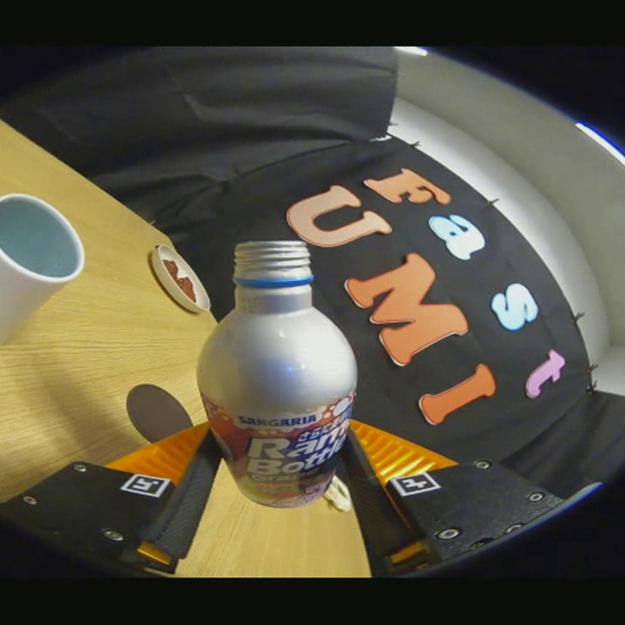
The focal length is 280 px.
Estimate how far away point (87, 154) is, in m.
0.491
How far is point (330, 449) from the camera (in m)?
0.109
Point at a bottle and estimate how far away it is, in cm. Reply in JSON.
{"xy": [275, 367], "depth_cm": 8.9}
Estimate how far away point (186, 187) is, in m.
0.747
